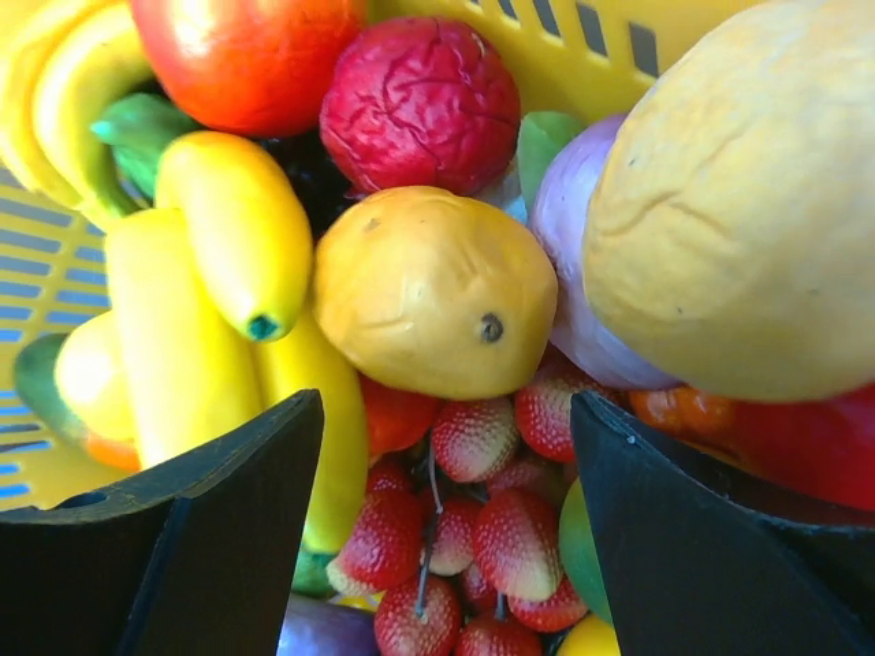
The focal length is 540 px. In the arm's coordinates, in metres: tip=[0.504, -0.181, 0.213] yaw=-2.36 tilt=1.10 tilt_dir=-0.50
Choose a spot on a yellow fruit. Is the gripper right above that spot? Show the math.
Yellow fruit: pixel (435, 287)
Where the gripper would land: (445, 401)
Error right in the image ~ 0.008 m
Error up in the image ~ 0.028 m
Image right, in the arm's axes = (cos(yaw), sin(yaw)) = (cos(-2.36), sin(-2.36)) = (-0.710, -0.704)
Image up, in the arm's axes = (-sin(yaw), cos(yaw)) = (0.704, -0.710)
Move = error right * image right + error up * image up = 0.008 * (-0.710, -0.704) + 0.028 * (0.704, -0.710) = (0.014, -0.026) m
Goal = tip + move = (0.504, -0.181) + (0.014, -0.026) = (0.518, -0.207) m
Length of the move = sqrt(0.014**2 + (-0.026)**2) = 0.030 m
Lined up (within 0.02 m)? 0.030 >= 0.02, so no
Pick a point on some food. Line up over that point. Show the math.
Food: pixel (420, 105)
Where the gripper would land: (445, 401)
Error right in the image ~ -0.006 m
Error up in the image ~ 0.089 m
Image right, in the arm's axes = (cos(yaw), sin(yaw)) = (cos(-2.36), sin(-2.36)) = (-0.710, -0.704)
Image up, in the arm's axes = (-sin(yaw), cos(yaw)) = (0.704, -0.710)
Move = error right * image right + error up * image up = -0.006 * (-0.710, -0.704) + 0.089 * (0.704, -0.710) = (0.067, -0.059) m
Goal = tip + move = (0.504, -0.181) + (0.067, -0.059) = (0.571, -0.240) m
Length of the move = sqrt(0.067**2 + (-0.059)**2) = 0.089 m
Already lined up (within 0.02 m)? 0.089 >= 0.02, so no
